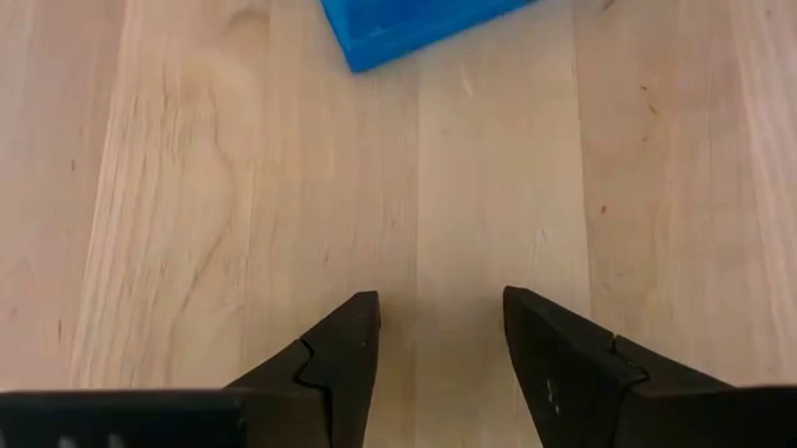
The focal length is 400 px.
Current distance from fingertips to the blue case at (382, 29)? Answer: About 2.9 inches
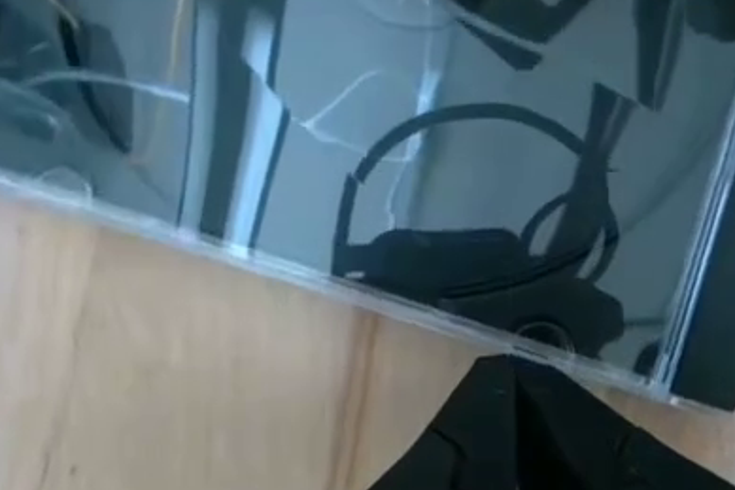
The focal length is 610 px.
Current distance from fingertips to the case at (465, 116)? Answer: About 1.9 inches
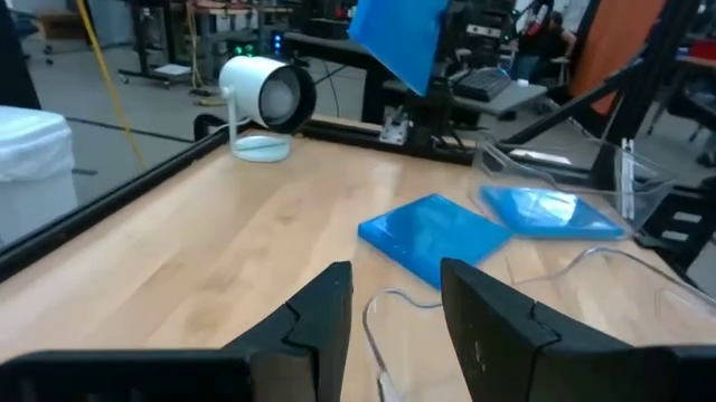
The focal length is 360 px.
Current distance from fingertips to the blue case at (429, 230)? Answer: About 15.1 inches
